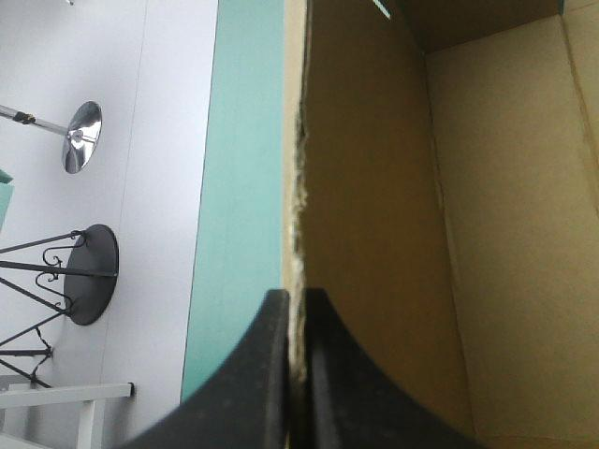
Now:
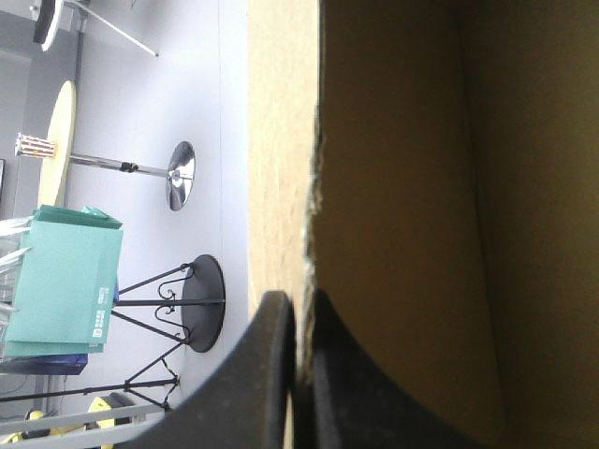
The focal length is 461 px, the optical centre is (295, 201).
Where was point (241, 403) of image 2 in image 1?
on the gripper
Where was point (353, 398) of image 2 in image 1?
on the gripper
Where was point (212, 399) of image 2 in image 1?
on the gripper
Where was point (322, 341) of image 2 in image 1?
on the gripper
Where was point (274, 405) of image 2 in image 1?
on the gripper
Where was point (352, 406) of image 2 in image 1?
on the gripper
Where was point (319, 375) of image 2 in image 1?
on the gripper
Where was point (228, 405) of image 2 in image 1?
on the gripper
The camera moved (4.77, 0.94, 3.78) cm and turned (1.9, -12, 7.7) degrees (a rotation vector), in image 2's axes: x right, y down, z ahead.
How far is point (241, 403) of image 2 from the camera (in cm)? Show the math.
Same point in image 1: it moves with the camera, so can't triangulate
Estimated depth ≈ 6.9 cm
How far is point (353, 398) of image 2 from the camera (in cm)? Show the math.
Same point in image 1: it moves with the camera, so can't triangulate
Estimated depth ≈ 7.1 cm
